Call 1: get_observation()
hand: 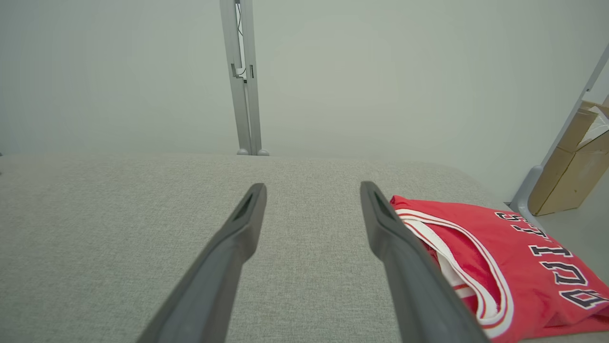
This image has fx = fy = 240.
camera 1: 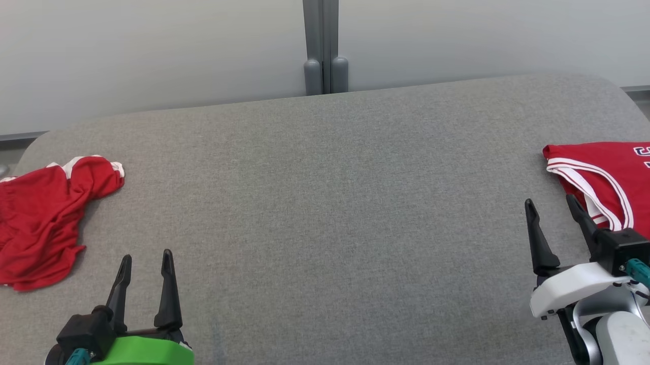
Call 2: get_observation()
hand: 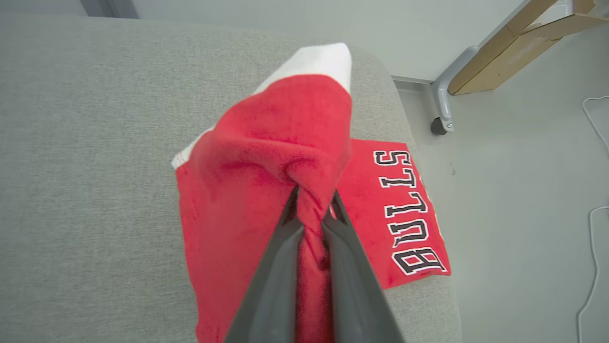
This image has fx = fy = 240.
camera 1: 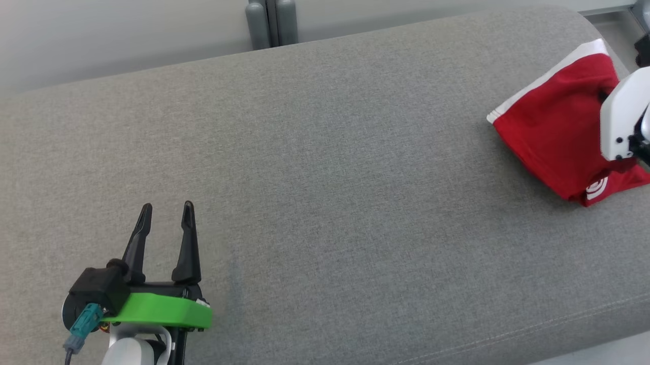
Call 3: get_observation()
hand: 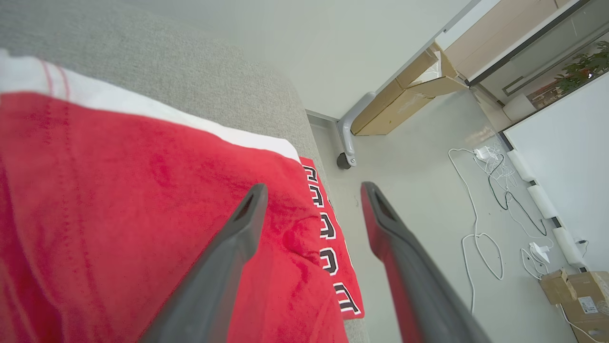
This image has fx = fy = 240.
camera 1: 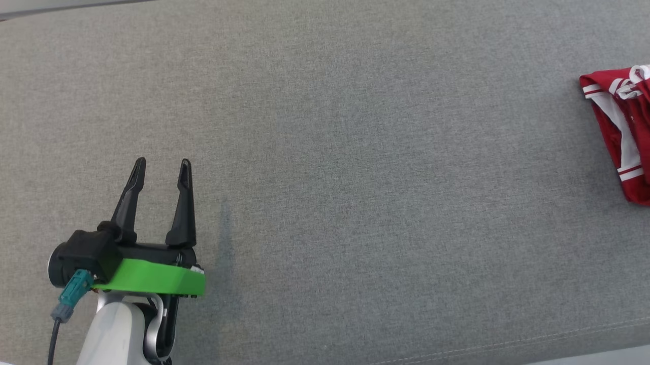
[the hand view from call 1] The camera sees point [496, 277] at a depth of 21.4 cm.
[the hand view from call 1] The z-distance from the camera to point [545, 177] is 80.7 cm.
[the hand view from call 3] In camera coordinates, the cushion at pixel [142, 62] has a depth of 20.5 cm.
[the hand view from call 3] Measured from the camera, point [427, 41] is 67.6 cm away.
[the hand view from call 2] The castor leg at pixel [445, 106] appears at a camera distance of 83.2 cm.
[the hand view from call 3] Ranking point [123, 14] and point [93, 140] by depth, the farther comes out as point [123, 14].
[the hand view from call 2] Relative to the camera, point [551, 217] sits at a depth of 86.4 cm.
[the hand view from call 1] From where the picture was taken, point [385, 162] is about 48.2 cm away.
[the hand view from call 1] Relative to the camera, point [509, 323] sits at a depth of 17.8 cm.
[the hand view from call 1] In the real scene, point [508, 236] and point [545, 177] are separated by 83.6 cm, point to point.
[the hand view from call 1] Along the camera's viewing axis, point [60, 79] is 68.8 cm out.
